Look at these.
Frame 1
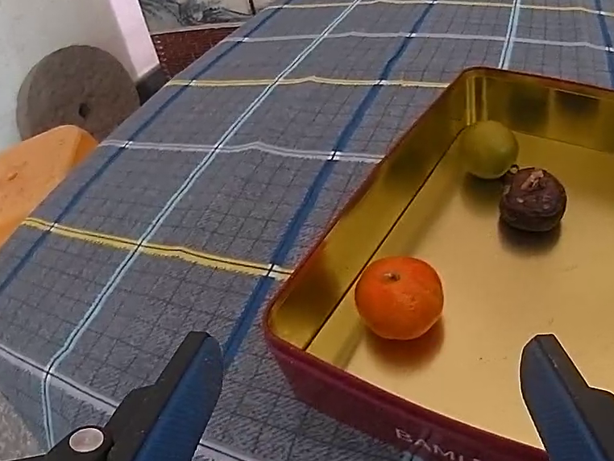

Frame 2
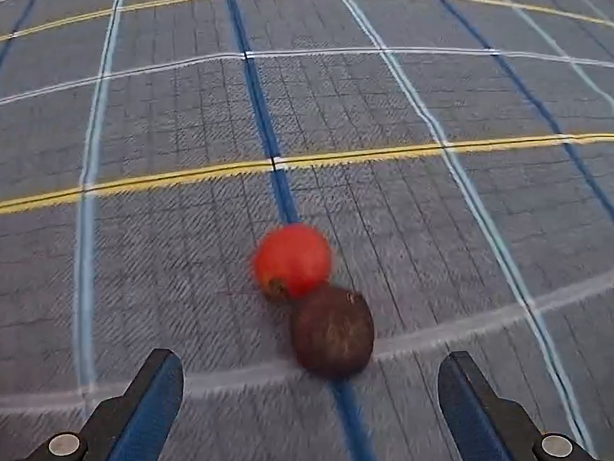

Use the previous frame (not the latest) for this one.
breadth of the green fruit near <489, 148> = 1.4 inches
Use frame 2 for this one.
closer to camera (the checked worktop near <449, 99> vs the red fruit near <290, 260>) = the red fruit
